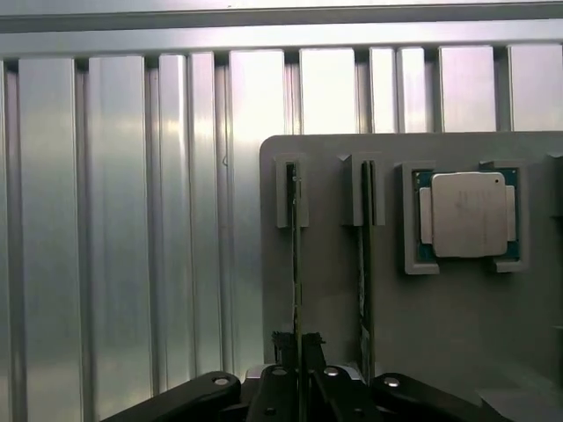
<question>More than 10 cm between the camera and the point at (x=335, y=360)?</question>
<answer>yes</answer>
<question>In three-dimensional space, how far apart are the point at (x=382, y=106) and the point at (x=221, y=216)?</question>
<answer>Around 11.0 cm.</answer>
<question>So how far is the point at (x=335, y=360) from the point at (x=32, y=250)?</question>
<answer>About 17.8 cm apart.</answer>
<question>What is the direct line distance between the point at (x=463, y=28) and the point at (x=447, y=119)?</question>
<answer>They're about 5.4 cm apart.</answer>
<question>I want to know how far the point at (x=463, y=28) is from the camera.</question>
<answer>19.7 cm.</answer>
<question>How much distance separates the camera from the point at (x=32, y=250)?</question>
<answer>It's roughly 19.2 cm from the lens.</answer>
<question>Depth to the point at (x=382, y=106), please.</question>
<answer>I'd say 19.6 cm.</answer>
